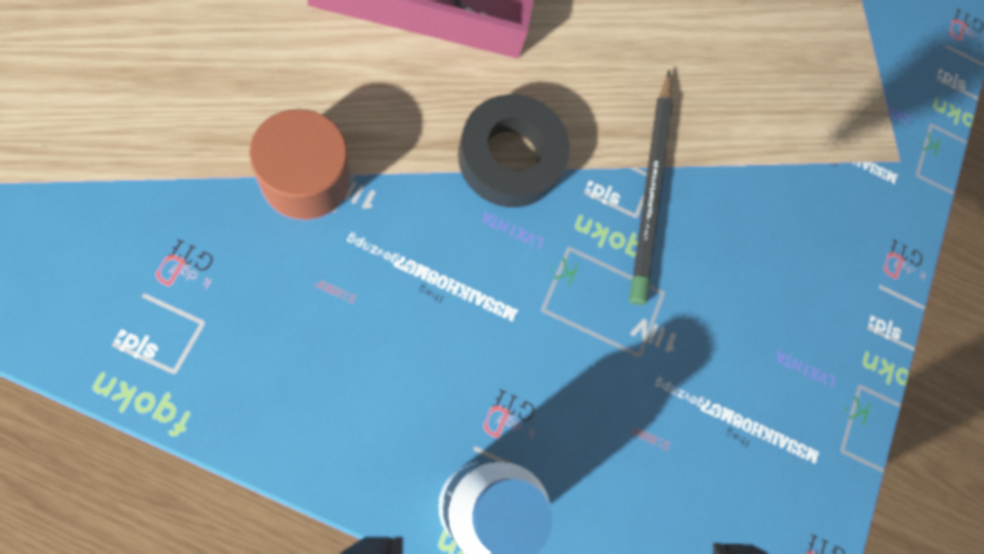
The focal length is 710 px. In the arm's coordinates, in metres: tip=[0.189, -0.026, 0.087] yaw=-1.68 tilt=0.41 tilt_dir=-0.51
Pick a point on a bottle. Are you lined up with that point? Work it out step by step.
Bottle: pixel (495, 510)
Where the gripper would land: (483, 511)
Gap right in the picture ≈ 0.005 m
Gap up in the picture ≈ 0.001 m
Picture right, in the arm's axes = (cos(yaw), sin(yaw)) = (cos(-1.68), sin(-1.68)) = (-0.109, -0.994)
Picture up, in the arm's axes = (-sin(yaw), cos(yaw)) = (0.994, -0.109)
Move = gap right × picture right + gap up × picture up = 0.005 × (-0.109, -0.994) + 0.001 × (0.994, -0.109) = (0.000, -0.005) m
New position = tip + move = (0.189, -0.026) + (0.000, -0.005) = (0.189, -0.031) m
Length of the move = √(0.000² + (-0.005)²) = 0.005 m
Lined up (within 0.02 m)? 0.005 < 0.02, so yes
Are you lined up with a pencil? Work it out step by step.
Pencil: pixel (652, 196)
Where the gripper would land: (483, 511)
Gap right in the picture ≈ 0.106 m
Gap up in the picture ≈ 0.168 m
Picture right, in the arm's axes = (cos(yaw), sin(yaw)) = (cos(-1.68), sin(-1.68)) = (-0.109, -0.994)
Picture up, in the arm's axes = (-sin(yaw), cos(yaw)) = (0.994, -0.109)
Move = gap right × picture right + gap up × picture up = 0.106 × (-0.109, -0.994) + 0.168 × (0.994, -0.109) = (0.155, -0.124) m
New position = tip + move = (0.189, -0.026) + (0.155, -0.124) = (0.344, -0.150) m
Length of the move = √(0.155² + (-0.124)²) = 0.198 m
Lined up (within 0.02 m)? 0.198 ≥ 0.02, so no
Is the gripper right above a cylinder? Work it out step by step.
Cylinder: pixel (300, 163)
Where the gripper would land: (483, 511)
Gap right in the picture ≈ -0.087 m
Gap up in the picture ≈ 0.159 m
Picture right, in the arm's axes = (cos(yaw), sin(yaw)) = (cos(-1.68), sin(-1.68)) = (-0.109, -0.994)
Picture up, in the arm's axes = (-sin(yaw), cos(yaw)) = (0.994, -0.109)
Move = gap right × picture right + gap up × picture up = -0.087 × (-0.109, -0.994) + 0.159 × (0.994, -0.109) = (0.168, 0.069) m
New position = tip + move = (0.189, -0.026) + (0.168, 0.069) = (0.357, 0.043) m
Length of the move = √(0.168² + 0.069²) = 0.182 m
Lined up (within 0.02 m)? 0.182 ≥ 0.02, so no
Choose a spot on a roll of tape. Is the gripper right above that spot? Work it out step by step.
Roll of tape: pixel (521, 123)
Where the gripper would land: (483, 511)
Gap right in the picture ≈ 0.029 m
Gap up in the picture ≈ 0.204 m
Picture right, in the arm's axes = (cos(yaw), sin(yaw)) = (cos(-1.68), sin(-1.68)) = (-0.109, -0.994)
Picture up, in the arm's axes = (-sin(yaw), cos(yaw)) = (0.994, -0.109)
Move = gap right × picture right + gap up × picture up = 0.029 × (-0.109, -0.994) + 0.204 × (0.994, -0.109) = (0.200, -0.051) m
New position = tip + move = (0.189, -0.026) + (0.200, -0.051) = (0.389, -0.077) m
Length of the move = √(0.200² + (-0.051)²) = 0.206 m
Lined up (within 0.02 m)? 0.206 ≥ 0.02, so no
